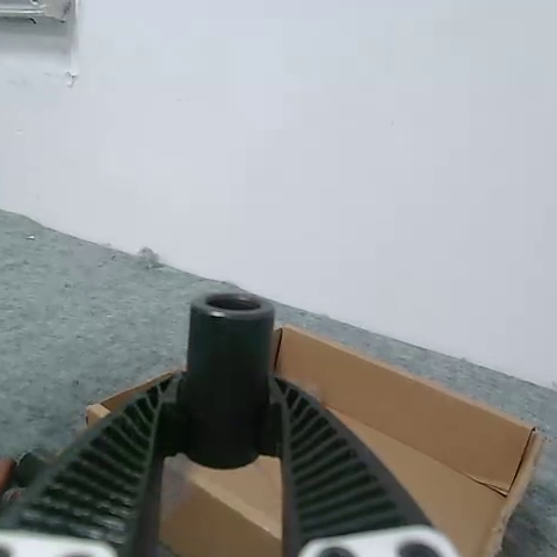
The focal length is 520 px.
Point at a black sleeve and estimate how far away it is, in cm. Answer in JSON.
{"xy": [231, 347], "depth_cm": 10.4}
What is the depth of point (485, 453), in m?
0.287
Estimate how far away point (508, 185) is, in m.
0.414
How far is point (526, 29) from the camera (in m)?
0.387
